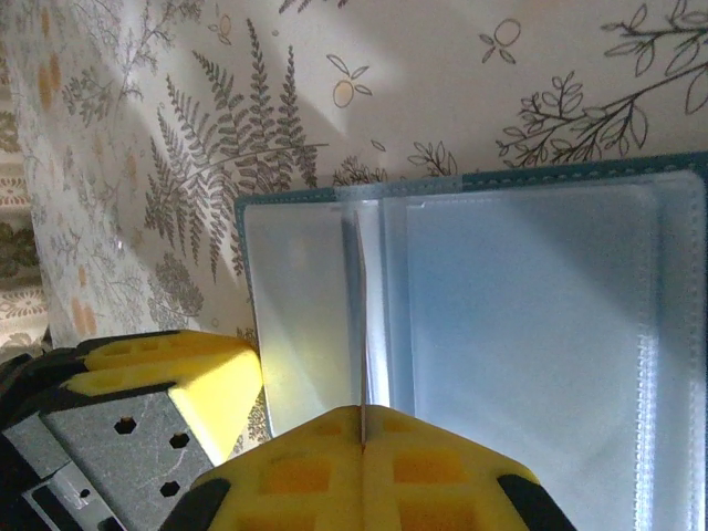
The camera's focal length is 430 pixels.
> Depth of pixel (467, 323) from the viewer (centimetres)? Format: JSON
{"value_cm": 10.2}
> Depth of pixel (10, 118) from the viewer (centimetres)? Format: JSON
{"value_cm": 51.8}
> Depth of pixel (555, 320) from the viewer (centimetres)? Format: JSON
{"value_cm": 8.8}
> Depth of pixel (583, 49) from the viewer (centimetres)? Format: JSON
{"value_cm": 8.5}
